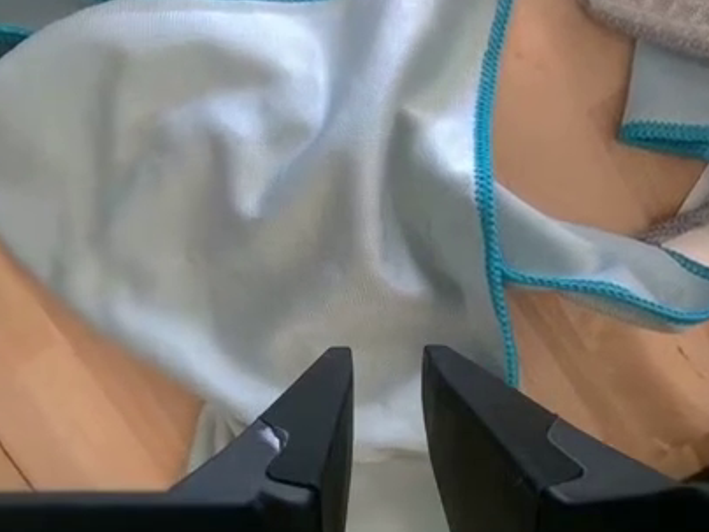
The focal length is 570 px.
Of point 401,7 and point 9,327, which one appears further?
point 9,327

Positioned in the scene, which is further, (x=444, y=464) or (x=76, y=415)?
(x=76, y=415)

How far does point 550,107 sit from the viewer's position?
21.6 centimetres

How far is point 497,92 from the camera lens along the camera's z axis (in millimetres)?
215

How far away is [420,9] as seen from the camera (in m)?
0.185

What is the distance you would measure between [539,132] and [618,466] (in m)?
0.175

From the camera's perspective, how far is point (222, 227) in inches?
7.83

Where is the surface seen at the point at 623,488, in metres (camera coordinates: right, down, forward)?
(0.028, 0.023, 0.058)

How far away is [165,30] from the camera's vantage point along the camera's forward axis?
0.191m

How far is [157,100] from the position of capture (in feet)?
0.638

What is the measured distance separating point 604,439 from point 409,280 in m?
0.116

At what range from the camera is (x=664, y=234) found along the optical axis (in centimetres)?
21.6

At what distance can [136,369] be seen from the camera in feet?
0.754

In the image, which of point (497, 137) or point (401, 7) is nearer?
point (401, 7)

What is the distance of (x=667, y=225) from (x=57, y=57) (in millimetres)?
226

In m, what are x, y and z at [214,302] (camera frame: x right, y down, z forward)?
(-0.051, 0.014, 0.210)

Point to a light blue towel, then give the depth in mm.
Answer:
(246, 176), 191 mm

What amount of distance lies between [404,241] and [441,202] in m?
0.018
